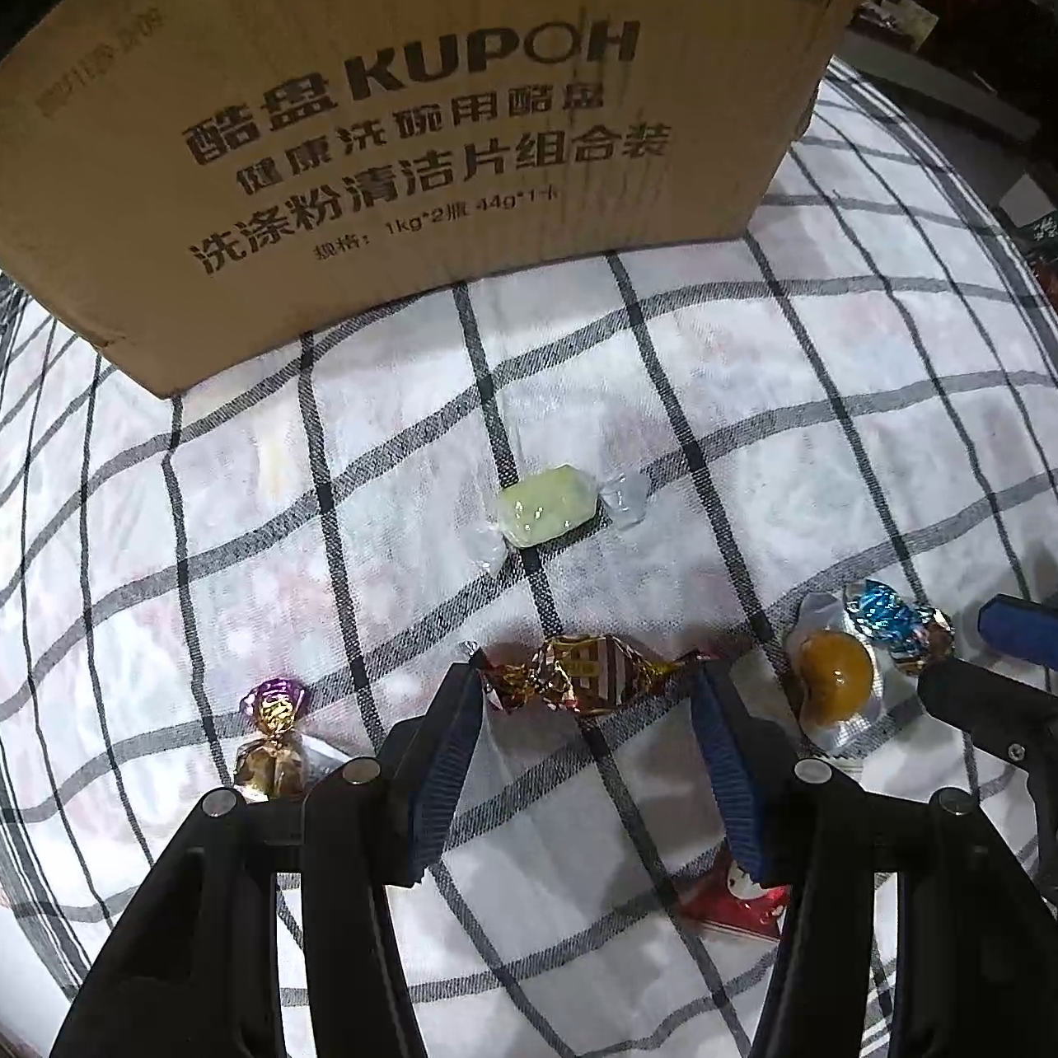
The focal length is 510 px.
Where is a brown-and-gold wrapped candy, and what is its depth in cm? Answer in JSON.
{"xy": [593, 676], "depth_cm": 12.1}
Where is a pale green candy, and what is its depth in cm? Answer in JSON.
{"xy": [548, 507], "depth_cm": 13.3}
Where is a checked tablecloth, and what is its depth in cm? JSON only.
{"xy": [882, 358], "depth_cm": 16.5}
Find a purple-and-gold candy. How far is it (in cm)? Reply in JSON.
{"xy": [272, 729], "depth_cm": 12.0}
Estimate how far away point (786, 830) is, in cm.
6.7
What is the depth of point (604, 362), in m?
0.153
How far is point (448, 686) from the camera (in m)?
0.109
